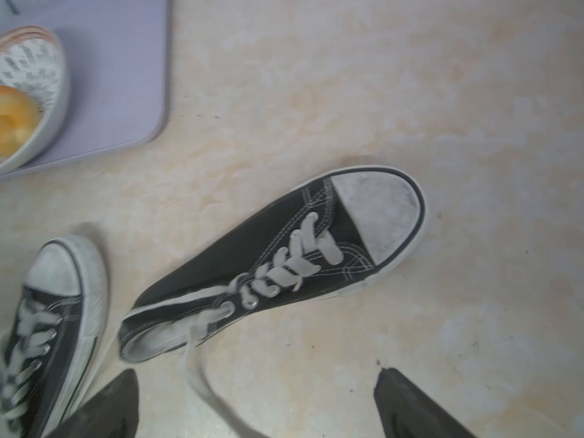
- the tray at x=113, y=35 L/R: left
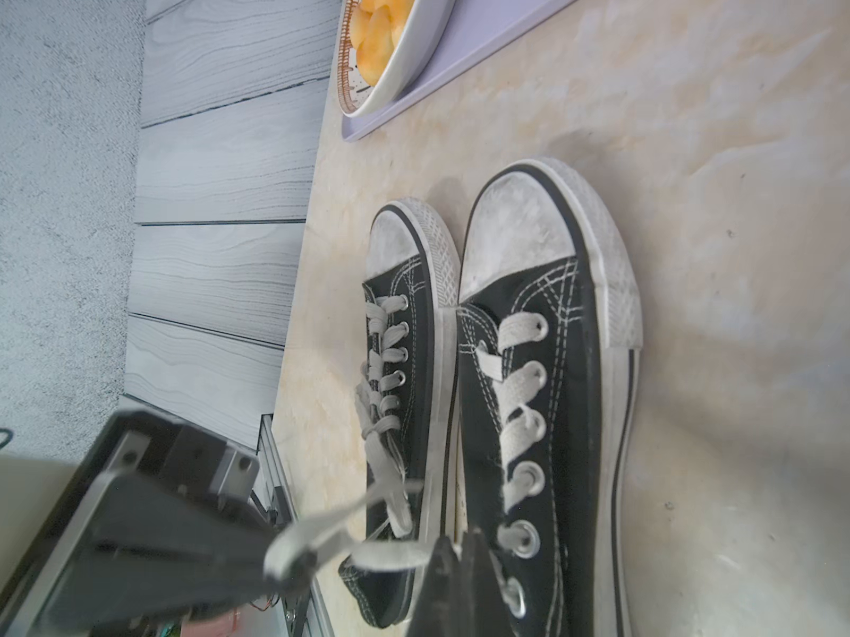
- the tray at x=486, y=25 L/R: right
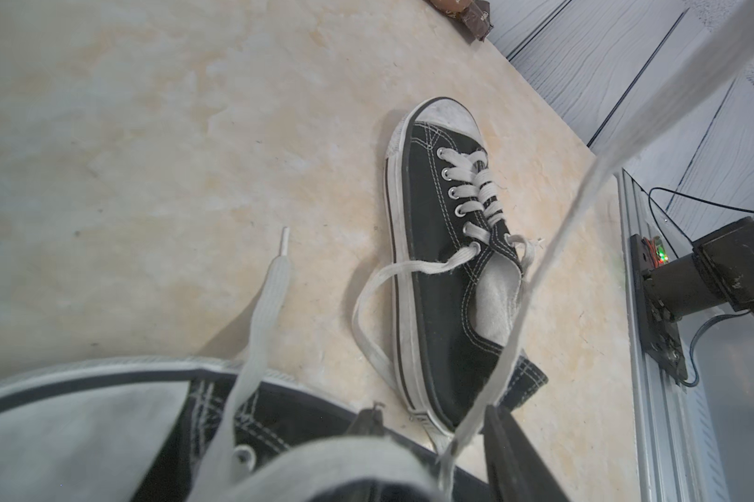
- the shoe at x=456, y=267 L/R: right
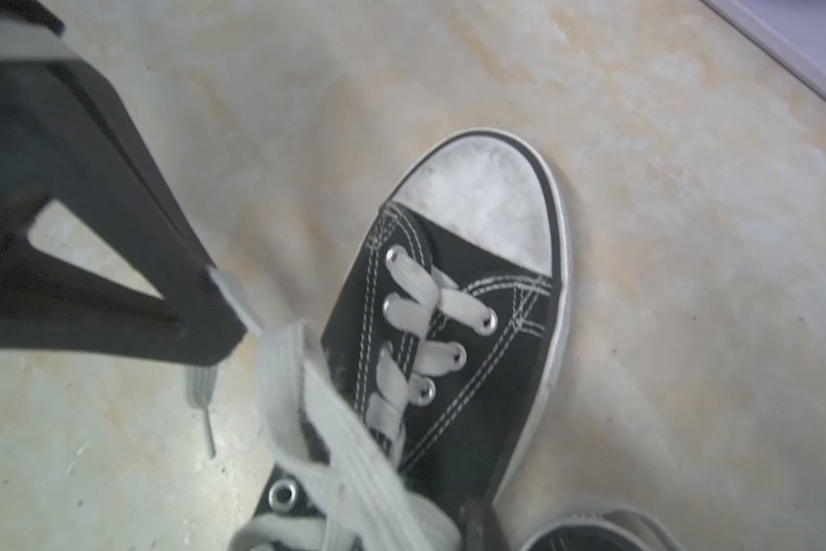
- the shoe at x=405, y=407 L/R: left
